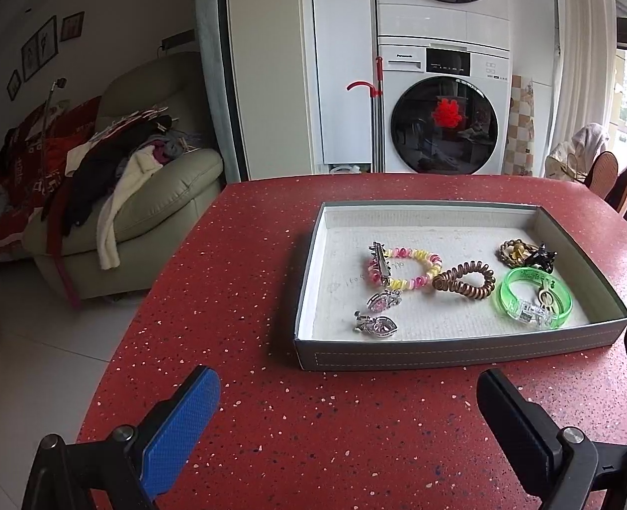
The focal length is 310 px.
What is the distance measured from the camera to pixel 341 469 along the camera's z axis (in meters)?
0.149

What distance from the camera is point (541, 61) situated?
0.991m

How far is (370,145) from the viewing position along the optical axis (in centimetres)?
133.0

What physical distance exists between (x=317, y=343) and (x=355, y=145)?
1299 mm

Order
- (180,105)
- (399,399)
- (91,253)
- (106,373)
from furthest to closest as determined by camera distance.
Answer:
(180,105) → (91,253) → (106,373) → (399,399)

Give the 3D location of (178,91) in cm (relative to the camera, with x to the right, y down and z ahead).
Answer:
(-67.7, -80.8, 125.3)

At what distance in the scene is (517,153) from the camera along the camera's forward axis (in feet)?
3.939

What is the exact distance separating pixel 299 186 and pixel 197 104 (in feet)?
3.524

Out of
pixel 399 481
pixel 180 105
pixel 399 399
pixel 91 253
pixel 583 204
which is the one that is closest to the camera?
pixel 399 481

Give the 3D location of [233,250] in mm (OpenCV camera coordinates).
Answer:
(-99, -6, 370)

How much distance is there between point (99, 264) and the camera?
3.120 ft

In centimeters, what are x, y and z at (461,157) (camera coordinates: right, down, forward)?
(65.7, -45.6, 123.3)

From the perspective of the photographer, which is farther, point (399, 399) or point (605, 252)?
point (605, 252)

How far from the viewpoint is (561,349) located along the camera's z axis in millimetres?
175

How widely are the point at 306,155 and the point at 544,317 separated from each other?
1.009 metres

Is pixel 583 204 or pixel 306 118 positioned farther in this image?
pixel 306 118

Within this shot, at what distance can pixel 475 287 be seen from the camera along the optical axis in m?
0.259

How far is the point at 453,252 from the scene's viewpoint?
0.307m

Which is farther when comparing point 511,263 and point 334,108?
point 334,108

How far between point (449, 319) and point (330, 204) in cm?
19.6

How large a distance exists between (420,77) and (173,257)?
119.6 cm

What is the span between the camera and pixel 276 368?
22.0 centimetres

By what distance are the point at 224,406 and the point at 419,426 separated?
5.37 inches
